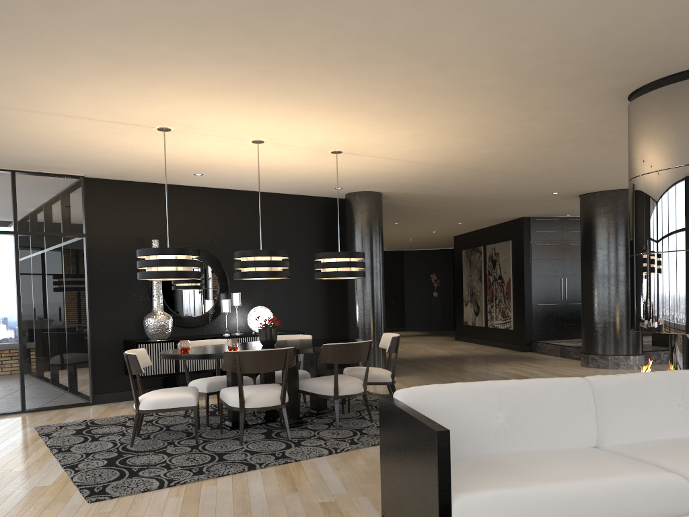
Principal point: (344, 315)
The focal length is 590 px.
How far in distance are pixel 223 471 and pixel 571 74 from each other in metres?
3.70

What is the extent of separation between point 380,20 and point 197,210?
16.6ft

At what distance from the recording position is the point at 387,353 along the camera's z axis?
41.1 feet

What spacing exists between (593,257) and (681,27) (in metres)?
6.15

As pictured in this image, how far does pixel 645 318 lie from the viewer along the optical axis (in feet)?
14.7

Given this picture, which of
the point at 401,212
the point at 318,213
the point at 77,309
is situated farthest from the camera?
the point at 401,212

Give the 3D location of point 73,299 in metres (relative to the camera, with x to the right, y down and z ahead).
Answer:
(-3.21, -0.18, 7.03)

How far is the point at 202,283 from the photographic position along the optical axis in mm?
7900

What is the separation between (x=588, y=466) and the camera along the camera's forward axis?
2.41 meters

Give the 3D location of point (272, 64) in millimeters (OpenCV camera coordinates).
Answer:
(-463, -1623, 3840)

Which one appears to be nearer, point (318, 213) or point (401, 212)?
point (318, 213)

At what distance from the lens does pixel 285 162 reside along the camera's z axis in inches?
261

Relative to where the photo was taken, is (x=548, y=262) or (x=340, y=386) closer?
(x=340, y=386)

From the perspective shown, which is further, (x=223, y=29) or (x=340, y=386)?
(x=340, y=386)

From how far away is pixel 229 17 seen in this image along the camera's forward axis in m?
3.18

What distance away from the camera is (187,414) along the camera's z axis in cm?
631

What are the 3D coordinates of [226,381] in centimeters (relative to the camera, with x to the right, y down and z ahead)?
(-116, 65, 584)

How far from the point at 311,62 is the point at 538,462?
2.81 meters

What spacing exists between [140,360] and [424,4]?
3.76 metres

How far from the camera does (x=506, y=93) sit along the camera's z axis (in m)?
4.52

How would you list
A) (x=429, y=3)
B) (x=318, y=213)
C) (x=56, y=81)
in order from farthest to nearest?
(x=318, y=213), (x=56, y=81), (x=429, y=3)

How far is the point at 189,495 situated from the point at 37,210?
15.2 ft

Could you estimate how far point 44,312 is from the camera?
6.86m
